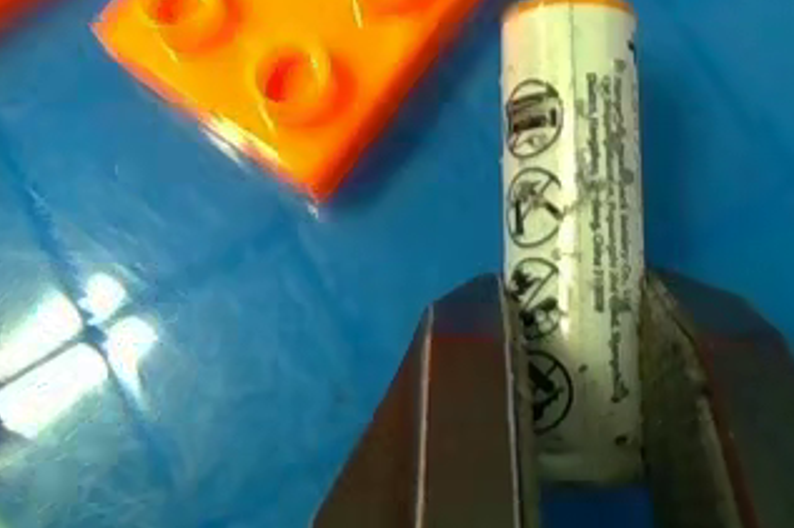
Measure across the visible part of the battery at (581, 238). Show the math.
True span ≈ 1.3 cm
Endpoints: (504, 238), (642, 238)
Apparent span = 642 - 504 = 138 px
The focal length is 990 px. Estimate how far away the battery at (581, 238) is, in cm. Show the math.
Distance from the camera = focal length * true span / apparent span = 990 * 1.3 / 138 = 9.3 cm
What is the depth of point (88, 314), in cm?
11.2
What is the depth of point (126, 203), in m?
0.12
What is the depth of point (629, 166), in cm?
10.0
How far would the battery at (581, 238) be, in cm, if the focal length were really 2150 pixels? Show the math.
Distance from the camera = focal length * true span / apparent span = 2150 * 1.3 / 138 = 20.3 cm
